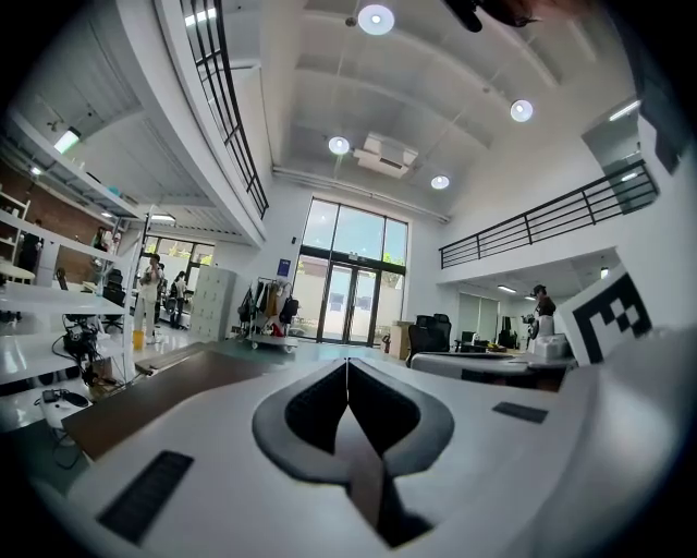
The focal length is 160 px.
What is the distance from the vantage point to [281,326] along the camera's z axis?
12.964 ft

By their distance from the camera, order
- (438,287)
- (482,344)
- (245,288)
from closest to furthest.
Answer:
(482,344) → (245,288) → (438,287)

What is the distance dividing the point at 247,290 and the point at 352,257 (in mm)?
3180

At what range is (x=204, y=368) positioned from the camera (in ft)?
1.698

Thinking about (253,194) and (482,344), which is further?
(253,194)

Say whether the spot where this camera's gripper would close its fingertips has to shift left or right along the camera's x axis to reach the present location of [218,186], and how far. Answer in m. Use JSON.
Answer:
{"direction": "left", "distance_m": 1.820}

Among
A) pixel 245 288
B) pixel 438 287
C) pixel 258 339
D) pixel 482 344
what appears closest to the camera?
pixel 482 344

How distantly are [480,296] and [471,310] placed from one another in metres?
0.883

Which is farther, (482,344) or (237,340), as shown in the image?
(237,340)

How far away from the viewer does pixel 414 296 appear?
5082mm

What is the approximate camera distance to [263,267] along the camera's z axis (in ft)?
13.658

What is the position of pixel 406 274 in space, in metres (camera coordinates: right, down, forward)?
(2.015, -0.083, 5.289)

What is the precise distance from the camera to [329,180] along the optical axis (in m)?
4.518

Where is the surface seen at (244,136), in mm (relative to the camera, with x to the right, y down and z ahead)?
(-1796, -2468, 2078)

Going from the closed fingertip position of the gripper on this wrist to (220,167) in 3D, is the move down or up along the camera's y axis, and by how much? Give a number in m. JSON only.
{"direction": "up", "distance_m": 1.557}

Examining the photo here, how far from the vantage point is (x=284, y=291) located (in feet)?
13.352

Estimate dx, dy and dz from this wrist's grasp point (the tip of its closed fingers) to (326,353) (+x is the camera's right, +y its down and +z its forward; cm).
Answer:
(-49.2, 178.8, 356.9)

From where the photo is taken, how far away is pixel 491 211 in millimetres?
3628

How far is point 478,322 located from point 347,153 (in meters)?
7.893

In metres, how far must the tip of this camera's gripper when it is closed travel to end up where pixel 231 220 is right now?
3.484

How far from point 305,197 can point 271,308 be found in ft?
11.324

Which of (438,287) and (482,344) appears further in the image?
(438,287)

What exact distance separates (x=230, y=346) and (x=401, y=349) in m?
3.923

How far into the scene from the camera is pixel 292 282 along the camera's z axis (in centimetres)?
432.5

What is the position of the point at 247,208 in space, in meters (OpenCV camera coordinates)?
(-1.922, -1.324, 2.782)

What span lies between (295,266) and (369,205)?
10.276 feet

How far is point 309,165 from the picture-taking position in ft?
15.415
